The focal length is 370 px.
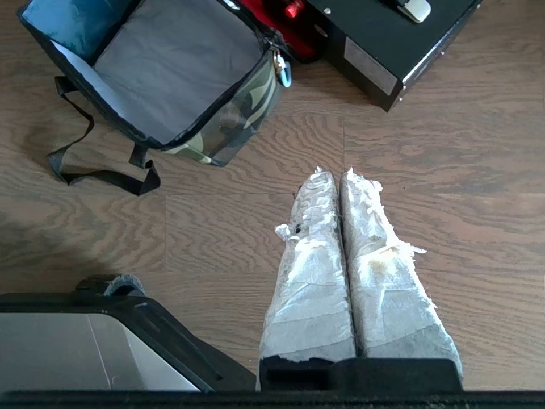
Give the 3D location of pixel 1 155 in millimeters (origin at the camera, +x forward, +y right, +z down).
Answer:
(686, -474, -86)

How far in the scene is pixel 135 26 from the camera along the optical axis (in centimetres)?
65.5

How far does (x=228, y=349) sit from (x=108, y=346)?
0.276 meters

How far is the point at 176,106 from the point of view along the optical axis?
63.8 centimetres

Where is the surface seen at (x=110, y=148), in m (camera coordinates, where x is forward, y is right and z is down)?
(0.657, -0.276, -0.097)

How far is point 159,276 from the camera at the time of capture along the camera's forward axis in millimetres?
637

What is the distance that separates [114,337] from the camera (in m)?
0.373

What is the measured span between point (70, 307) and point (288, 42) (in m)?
0.477

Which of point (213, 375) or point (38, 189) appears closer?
point (213, 375)

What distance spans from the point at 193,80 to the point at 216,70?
0.043 m

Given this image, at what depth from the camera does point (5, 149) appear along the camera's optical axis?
68.6 centimetres

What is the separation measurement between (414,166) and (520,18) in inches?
11.71

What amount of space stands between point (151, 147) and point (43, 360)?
0.259 meters

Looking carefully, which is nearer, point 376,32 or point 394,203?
point 376,32

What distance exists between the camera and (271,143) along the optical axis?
615 mm

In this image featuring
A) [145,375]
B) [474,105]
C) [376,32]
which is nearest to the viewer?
[145,375]

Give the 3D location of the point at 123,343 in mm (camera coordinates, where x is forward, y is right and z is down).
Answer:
(372, -145, 136)

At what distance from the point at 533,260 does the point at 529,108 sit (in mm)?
245

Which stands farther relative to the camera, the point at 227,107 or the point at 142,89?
the point at 142,89

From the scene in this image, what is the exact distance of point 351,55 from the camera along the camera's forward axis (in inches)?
19.82

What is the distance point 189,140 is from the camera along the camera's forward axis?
1.543ft

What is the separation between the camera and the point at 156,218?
25.23 inches

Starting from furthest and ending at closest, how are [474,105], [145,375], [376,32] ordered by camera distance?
[474,105]
[376,32]
[145,375]
